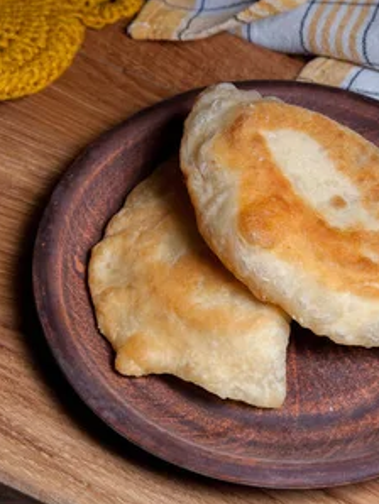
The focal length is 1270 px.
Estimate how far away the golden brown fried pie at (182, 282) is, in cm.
67.0
